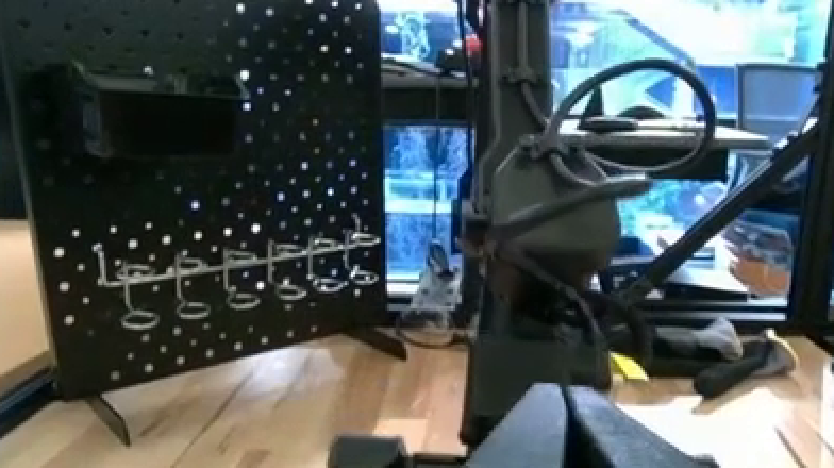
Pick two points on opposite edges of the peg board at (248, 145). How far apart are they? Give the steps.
True size: about 28.2 cm
Opposite edges: (21, 152), (380, 141)
Size in the image = sqrt((380 - 21)^2 + (152 - 141)^2) = 359 px
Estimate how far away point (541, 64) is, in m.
0.446
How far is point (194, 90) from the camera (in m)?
0.412
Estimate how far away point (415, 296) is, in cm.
79.3
